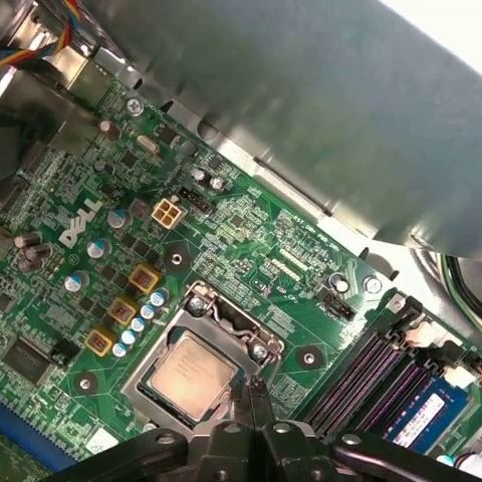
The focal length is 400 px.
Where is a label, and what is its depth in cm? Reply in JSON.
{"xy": [68, 238], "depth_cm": 18.5}
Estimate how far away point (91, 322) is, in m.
0.19
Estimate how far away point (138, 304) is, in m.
0.18
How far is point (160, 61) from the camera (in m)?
0.13
